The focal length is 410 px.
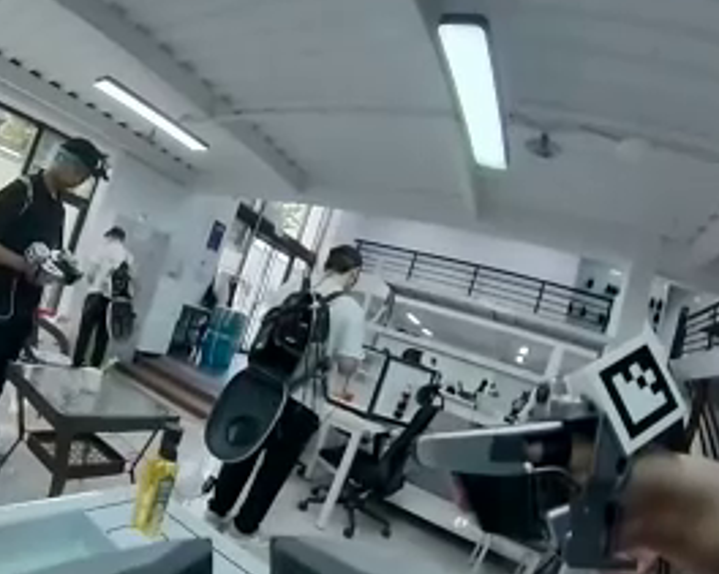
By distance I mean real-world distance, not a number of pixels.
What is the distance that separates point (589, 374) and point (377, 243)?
502.9 cm

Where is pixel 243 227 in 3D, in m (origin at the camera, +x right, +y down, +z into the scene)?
(-1.430, -0.787, 5.075)

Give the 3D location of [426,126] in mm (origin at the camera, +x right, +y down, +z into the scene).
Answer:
(510, -1162, 3037)

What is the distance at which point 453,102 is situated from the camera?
2569mm

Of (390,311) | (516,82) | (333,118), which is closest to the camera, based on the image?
(516,82)

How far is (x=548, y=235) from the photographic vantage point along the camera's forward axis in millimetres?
3819

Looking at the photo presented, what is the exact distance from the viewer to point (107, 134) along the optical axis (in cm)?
397.4

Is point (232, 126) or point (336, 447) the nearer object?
point (336, 447)

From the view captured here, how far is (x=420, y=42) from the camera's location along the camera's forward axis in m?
2.231

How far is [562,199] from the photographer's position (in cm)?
351.9

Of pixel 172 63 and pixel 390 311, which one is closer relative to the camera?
pixel 172 63

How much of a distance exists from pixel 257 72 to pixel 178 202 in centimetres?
251.9

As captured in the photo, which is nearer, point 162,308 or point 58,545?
point 58,545

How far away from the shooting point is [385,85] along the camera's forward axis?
2.721 m

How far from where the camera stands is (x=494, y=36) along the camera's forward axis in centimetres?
205.1

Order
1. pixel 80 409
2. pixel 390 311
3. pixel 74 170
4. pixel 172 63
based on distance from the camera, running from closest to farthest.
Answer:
pixel 80 409 < pixel 74 170 < pixel 172 63 < pixel 390 311

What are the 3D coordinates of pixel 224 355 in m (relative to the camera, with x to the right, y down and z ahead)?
(-1.729, 0.878, 5.084)

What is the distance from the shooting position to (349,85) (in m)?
2.797

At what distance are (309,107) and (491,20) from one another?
5.253 feet

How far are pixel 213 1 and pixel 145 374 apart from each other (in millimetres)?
3724

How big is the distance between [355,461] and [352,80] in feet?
8.533

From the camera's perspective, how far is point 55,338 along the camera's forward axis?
8.330 ft

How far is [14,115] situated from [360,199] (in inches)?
149.12
